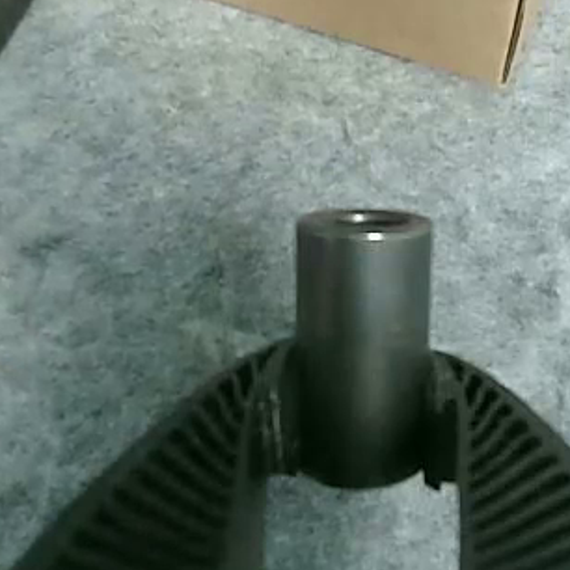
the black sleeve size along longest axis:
4cm.
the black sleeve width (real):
2cm.
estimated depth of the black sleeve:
11cm.
